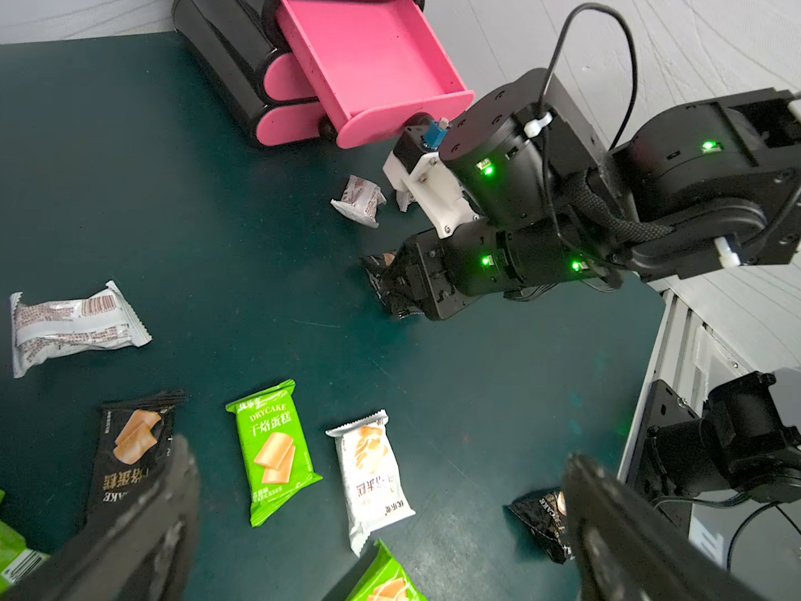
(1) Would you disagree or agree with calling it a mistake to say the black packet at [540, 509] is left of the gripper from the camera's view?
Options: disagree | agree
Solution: agree
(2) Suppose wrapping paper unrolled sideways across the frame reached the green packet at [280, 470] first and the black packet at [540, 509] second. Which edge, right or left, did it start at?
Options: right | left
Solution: left
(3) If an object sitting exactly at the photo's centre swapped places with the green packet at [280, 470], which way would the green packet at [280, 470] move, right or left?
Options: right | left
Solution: right
